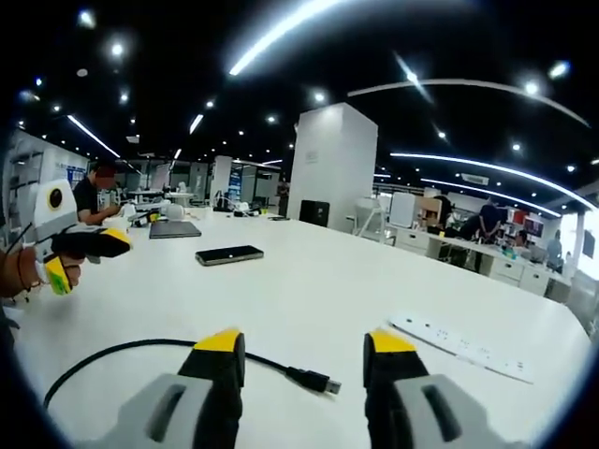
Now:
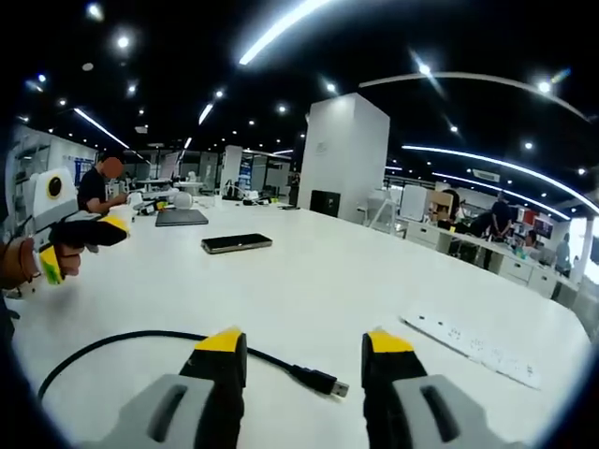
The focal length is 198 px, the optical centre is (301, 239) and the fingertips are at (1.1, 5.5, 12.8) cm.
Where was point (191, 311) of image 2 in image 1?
[188, 319]
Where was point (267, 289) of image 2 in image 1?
[260, 298]
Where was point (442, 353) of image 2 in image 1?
[429, 352]
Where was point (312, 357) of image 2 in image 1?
[306, 358]
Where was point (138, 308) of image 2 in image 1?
[136, 318]
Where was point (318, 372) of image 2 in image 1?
[312, 372]
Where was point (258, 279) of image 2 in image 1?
[252, 289]
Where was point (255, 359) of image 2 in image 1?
[252, 362]
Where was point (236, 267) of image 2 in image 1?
[229, 277]
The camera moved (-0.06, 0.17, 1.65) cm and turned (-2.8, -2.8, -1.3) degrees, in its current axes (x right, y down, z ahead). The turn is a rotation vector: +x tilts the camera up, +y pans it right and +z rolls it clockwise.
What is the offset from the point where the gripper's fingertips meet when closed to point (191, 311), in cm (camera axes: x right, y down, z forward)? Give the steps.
In image 1: (188, 319)
Lens distortion: too large to triangulate
Depth by eye ≈ 20.6 cm
Right of the camera ≈ -13.7 cm
Down from the camera ≈ 8.9 cm
Offset = (right, down, depth) - fingertips = (-13.7, 8.9, 20.6) - (1.1, 5.5, 12.8) = (-14.8, 3.4, 7.8) cm
Between the fingers? no
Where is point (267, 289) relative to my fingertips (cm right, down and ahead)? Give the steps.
In image 1: (260, 298)
Lens distortion: small
Without the rotation = (260, 298) rotated by (2.8, 2.8, 1.3) degrees = (269, 286)
Parallax in y = 286 - 289 = -3 px, too small to triangulate
Depth by eye ≈ 29.0 cm
Right of the camera ≈ -5.2 cm
Down from the camera ≈ 7.7 cm
Offset = (right, down, depth) - fingertips = (-5.2, 7.7, 29.0) - (1.1, 5.5, 12.8) = (-6.3, 2.2, 16.2) cm
Between the fingers? no
